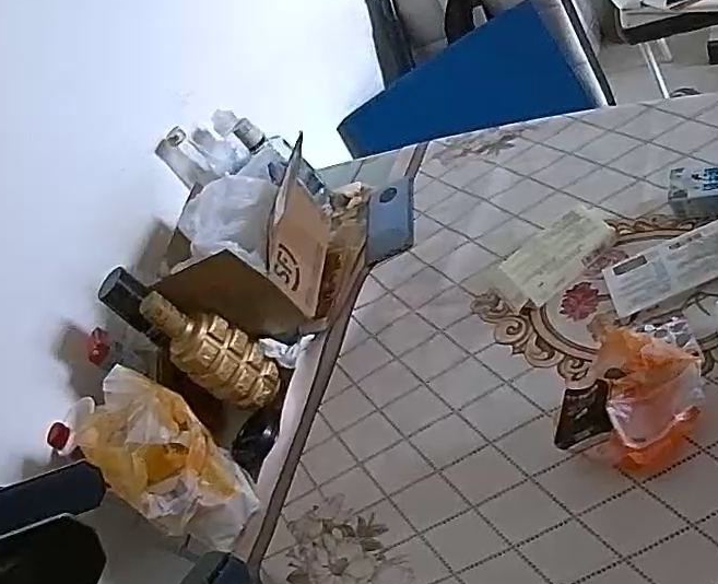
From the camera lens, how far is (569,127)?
858mm

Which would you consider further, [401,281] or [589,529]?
[401,281]

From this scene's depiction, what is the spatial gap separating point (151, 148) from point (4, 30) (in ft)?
1.03

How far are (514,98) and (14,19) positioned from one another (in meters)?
0.88

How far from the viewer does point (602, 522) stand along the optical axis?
510mm

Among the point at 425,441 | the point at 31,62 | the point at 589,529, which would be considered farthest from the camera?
the point at 31,62

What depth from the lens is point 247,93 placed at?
3.845ft

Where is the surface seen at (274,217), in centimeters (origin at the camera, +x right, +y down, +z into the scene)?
(-10.2, -8.9, 80.4)

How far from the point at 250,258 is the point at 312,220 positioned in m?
0.17

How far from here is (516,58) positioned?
1193 mm

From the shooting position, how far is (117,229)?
99.1 centimetres

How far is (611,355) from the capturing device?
0.49 metres

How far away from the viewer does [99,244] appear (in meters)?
0.97

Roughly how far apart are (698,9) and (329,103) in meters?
0.89

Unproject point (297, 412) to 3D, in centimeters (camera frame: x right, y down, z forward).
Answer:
(-7.7, 14.4, 81.9)

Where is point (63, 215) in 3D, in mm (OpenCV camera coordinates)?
(-436, -117, 929)

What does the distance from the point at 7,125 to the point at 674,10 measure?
1.41 meters

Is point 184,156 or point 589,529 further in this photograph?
point 184,156

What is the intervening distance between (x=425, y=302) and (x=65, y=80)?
0.64 meters

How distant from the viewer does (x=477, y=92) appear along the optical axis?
1.23 meters

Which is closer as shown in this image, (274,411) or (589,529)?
(589,529)

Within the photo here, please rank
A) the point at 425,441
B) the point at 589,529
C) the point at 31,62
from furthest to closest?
the point at 31,62 > the point at 425,441 > the point at 589,529

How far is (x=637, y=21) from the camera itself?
4.834 ft
